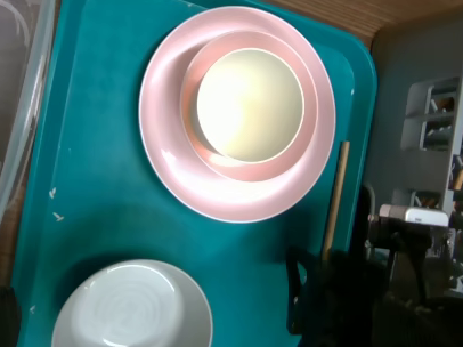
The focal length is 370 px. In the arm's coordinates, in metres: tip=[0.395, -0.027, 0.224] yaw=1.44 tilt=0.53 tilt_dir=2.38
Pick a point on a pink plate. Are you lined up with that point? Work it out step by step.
Pink plate: pixel (228, 200)
Going straight down, the gripper lands at: (109, 204)
Offset right in the picture ≈ 0.103 m
Offset up in the picture ≈ 0.002 m
Picture right, in the arm's axes = (cos(yaw), sin(yaw)) = (cos(1.44), sin(1.44)) = (0.130, 0.991)
Picture up, in the arm's axes = (-sin(yaw), cos(yaw)) = (-0.991, 0.130)
Move = offset right · picture right + offset up · picture up = 0.103 · (0.130, 0.991) + 0.002 · (-0.991, 0.130) = (0.011, 0.102) m
New position = tip + move = (0.395, -0.027) + (0.011, 0.102) = (0.406, 0.075) m
Length of the move = √(0.011² + 0.102²) = 0.103 m
Lined up (within 0.02 m)? 0.103 ≥ 0.02, so no
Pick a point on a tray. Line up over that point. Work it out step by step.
Tray: pixel (124, 223)
Going straight down, the gripper lands at: (109, 204)
Offset right in the picture ≈ 0.012 m
Offset up in the picture ≈ -0.016 m
Picture right, in the arm's axes = (cos(yaw), sin(yaw)) = (cos(1.44), sin(1.44)) = (0.130, 0.991)
Picture up, in the arm's axes = (-sin(yaw), cos(yaw)) = (-0.991, 0.130)
Move = offset right · picture right + offset up · picture up = 0.012 · (0.130, 0.991) + (-0.016) · (-0.991, 0.130) = (0.017, 0.010) m
New position = tip + move = (0.395, -0.027) + (0.017, 0.010) = (0.412, -0.017) m
Length of the move = √(0.017² + 0.010²) = 0.01972 m
Lined up to begin with (within 0.02 m)? 0.01972 < 0.02, so yes
